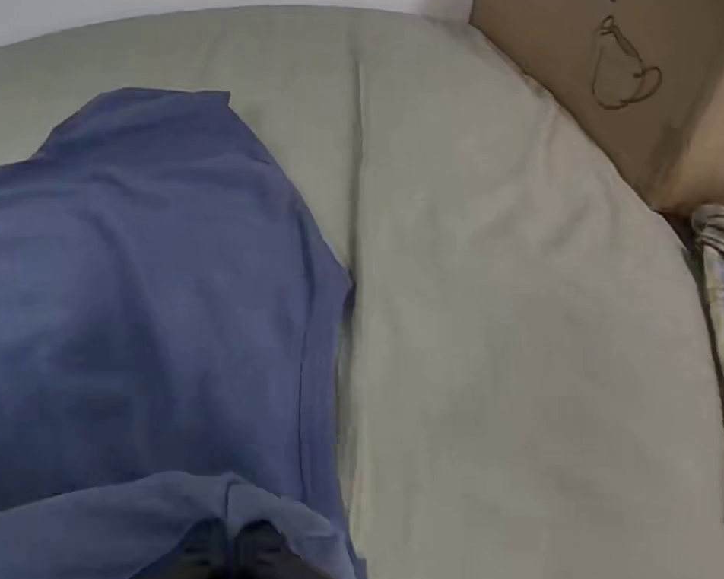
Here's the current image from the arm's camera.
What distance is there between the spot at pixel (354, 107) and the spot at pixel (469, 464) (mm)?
I get 372 mm.
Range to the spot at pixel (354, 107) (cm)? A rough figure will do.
Close to 45 cm.
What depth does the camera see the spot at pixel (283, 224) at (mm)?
Looks like 312 mm.
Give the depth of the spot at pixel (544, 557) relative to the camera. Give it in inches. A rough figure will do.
It's about 8 in away.
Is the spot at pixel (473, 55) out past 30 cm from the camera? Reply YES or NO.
YES
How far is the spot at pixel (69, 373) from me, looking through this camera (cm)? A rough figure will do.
20 cm.
